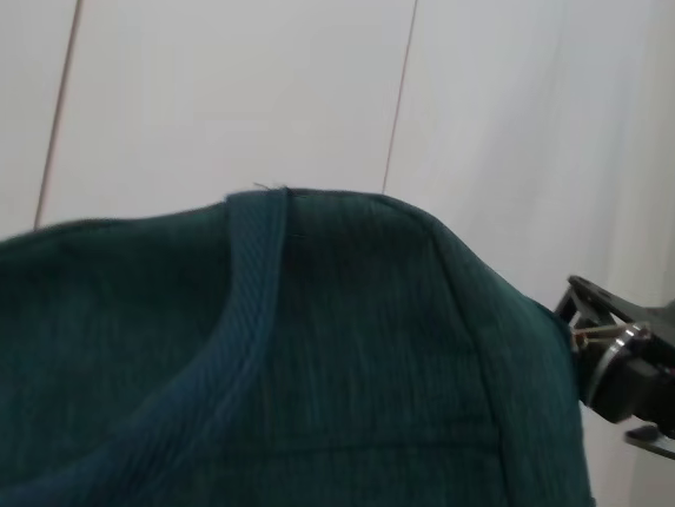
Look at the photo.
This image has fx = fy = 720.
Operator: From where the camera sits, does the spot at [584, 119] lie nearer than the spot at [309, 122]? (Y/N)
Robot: N
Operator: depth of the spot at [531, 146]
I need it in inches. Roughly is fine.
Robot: 40
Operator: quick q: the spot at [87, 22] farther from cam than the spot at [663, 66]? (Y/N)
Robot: N
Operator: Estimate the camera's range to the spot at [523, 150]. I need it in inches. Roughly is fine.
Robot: 39
